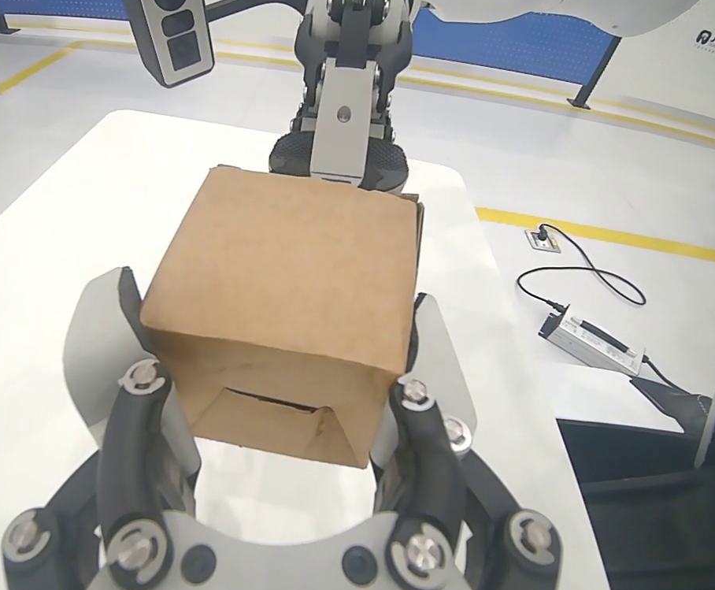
The distance from the camera to the spot at pixel (491, 530) is 7.5 cm.
Between the spot at pixel (682, 517) and the spot at pixel (588, 165), the more distant from the lens is the spot at pixel (588, 165).
The distance separating the spot at pixel (464, 51) and the spot at pixel (652, 491) is roughly 302.9 cm.
Weighing the spot at pixel (429, 124) against the spot at pixel (397, 211) for camera distance, the nearer is the spot at pixel (397, 211).
